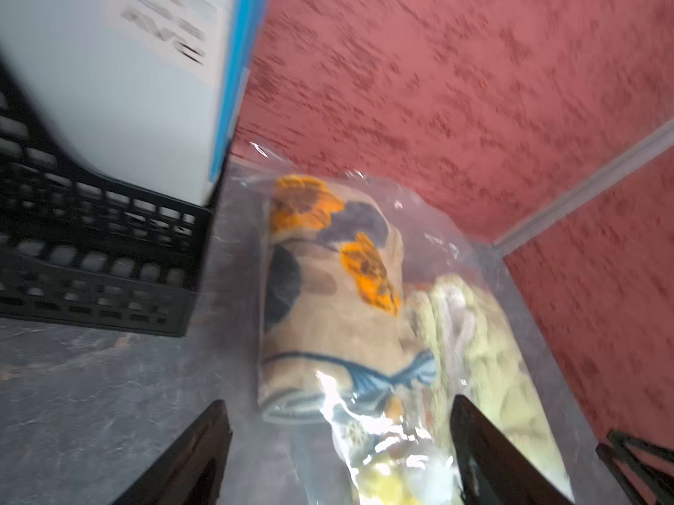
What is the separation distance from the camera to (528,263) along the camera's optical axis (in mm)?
787

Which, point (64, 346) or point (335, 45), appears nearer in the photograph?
point (64, 346)

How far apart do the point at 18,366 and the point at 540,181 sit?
2.854ft

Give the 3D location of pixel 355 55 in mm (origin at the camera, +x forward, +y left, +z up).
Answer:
(386, -25, 254)

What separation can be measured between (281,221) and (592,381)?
30.27 inches

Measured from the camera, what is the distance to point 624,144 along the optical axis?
0.599 m

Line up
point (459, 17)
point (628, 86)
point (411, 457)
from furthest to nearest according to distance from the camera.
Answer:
point (628, 86), point (459, 17), point (411, 457)

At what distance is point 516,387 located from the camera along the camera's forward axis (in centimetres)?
33.7

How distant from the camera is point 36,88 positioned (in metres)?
0.186

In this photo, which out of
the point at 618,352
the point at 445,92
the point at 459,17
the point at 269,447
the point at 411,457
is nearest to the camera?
the point at 411,457

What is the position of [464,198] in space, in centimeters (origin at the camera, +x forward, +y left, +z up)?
(65.4, -29.7, 11.8)

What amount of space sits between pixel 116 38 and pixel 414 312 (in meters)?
0.340

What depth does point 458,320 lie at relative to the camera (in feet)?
1.120

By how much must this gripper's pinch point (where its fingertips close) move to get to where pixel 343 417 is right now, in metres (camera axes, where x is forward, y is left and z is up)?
(0.149, -0.004, -0.083)

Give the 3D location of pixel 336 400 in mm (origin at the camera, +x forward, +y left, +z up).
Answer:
(238, 0, -115)

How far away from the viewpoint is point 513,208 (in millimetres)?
724

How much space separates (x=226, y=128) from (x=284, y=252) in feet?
0.407

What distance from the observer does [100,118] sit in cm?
19.9

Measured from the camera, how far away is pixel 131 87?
177 mm

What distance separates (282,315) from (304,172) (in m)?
0.331

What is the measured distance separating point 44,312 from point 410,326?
0.338 meters

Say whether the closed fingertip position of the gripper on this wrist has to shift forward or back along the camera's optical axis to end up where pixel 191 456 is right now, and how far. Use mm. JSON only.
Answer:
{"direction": "back", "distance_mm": 23}

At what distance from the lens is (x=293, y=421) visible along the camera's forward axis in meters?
0.288

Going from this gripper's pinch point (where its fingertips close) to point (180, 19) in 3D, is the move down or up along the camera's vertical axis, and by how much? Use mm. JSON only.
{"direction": "up", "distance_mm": 158}

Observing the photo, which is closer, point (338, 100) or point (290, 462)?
point (290, 462)

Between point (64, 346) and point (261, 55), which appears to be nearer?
point (64, 346)

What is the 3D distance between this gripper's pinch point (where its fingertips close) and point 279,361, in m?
0.154
